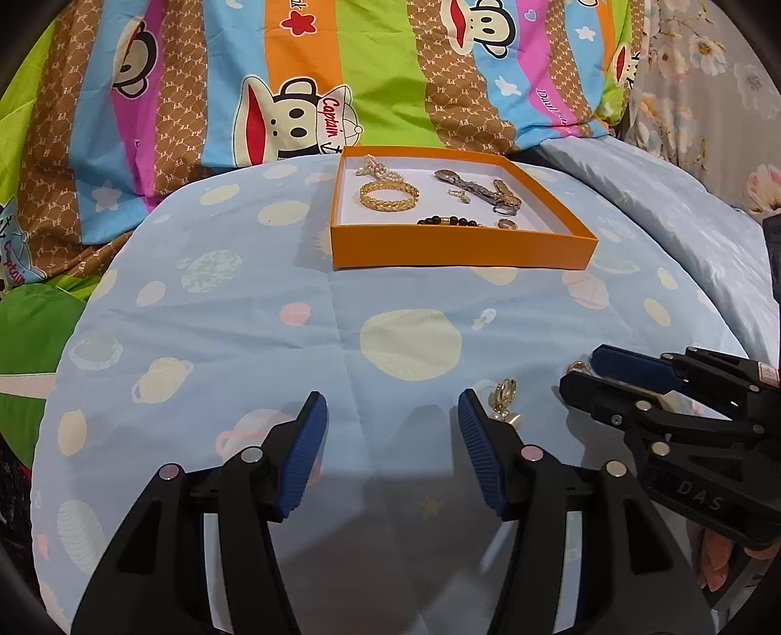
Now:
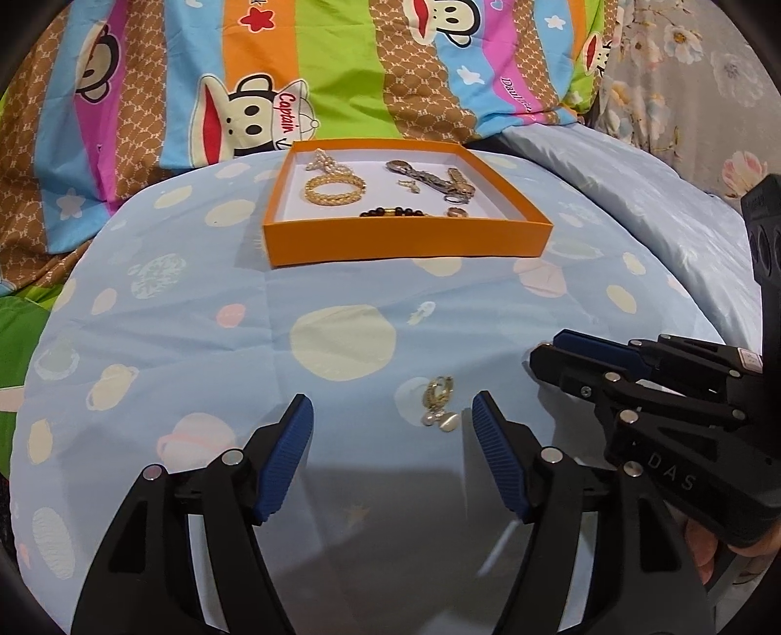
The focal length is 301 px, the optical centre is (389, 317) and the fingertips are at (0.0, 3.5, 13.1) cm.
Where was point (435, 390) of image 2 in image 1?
[502, 392]
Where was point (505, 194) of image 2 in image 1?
[550, 207]
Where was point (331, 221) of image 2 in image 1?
[392, 227]
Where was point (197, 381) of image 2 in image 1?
[261, 377]
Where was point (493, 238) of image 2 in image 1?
[542, 250]
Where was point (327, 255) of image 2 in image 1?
[388, 260]
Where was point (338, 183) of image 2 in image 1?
[391, 190]
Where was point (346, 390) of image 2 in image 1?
[417, 390]
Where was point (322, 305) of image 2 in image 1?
[390, 307]
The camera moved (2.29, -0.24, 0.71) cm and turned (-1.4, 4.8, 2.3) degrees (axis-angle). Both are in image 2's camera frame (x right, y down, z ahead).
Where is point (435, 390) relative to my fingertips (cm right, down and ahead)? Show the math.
Same point in image 1: (502, 392)
Lens distortion: too large to triangulate
Depth ≈ 13.7 cm
Right of the camera = (x - centre x) · depth / focal length = (435 - 389) · 13.7 / 301 = 2.1 cm
Down from the camera = (y - centre y) · depth / focal length = (390 - 317) · 13.7 / 301 = 3.3 cm
From the fingertips = (right, down, depth) - fingertips = (2.1, 3.3, 13.7) - (0.0, 3.5, 13.1) = (2.1, -0.2, 0.6) cm
Would the fingertips close on that exact spot? maybe
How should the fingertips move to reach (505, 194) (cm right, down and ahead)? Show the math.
Same point in image 1: (550, 207)
Lens distortion: too large to triangulate
Depth ≈ 25.5 cm
Right of the camera ≈ 11.1 cm
Down from the camera ≈ -11.8 cm
From the fingertips = (right, down, depth) - fingertips = (11.1, -11.8, 25.5) - (0.0, 3.5, 13.1) = (11.1, -15.3, 12.4) cm
Would the fingertips close on that exact spot? no
